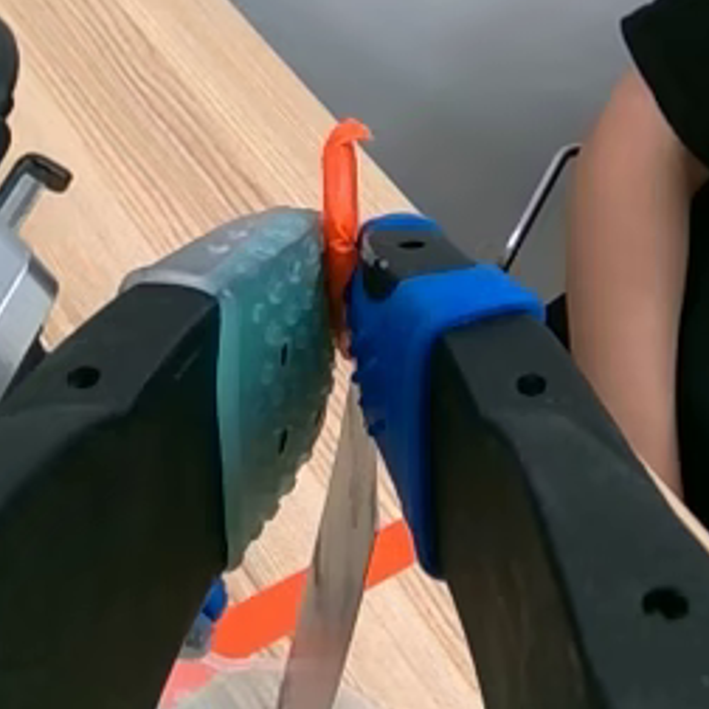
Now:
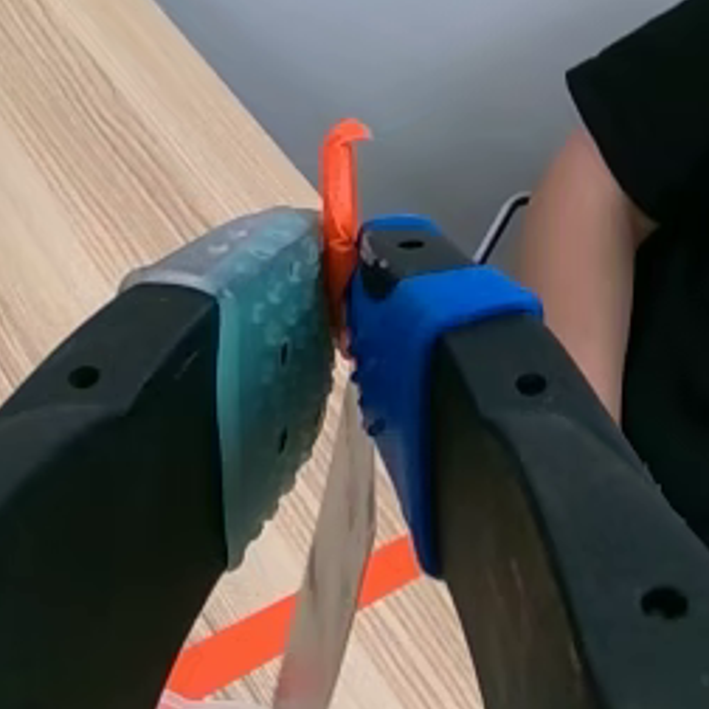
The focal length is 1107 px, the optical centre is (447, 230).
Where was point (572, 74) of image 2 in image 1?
[626, 21]
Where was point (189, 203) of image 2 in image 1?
[229, 159]
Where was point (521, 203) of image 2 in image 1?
[572, 154]
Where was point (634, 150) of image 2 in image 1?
[686, 93]
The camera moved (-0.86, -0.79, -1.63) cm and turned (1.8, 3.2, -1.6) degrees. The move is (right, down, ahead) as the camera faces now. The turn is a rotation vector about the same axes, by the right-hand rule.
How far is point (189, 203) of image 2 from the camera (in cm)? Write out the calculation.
In image 1: (229, 159)
Lens distortion: small
With the camera's turn undone = (229, 159) rotated by (-1.8, -3.2, 1.6) degrees = (166, 186)
Parallax in x = 166 − 189 = -23 px
Pixels from centre = 166 − 447 = -281 px
Depth = (focal length × move right − pixels from centre × move ahead) / parallax = (1107 × (-0.86) − (-281) × (-1.63)) / (-23) = (-952.02 − 458.03) / (-23) = -1410.05 / (-23) = 61.3 cm
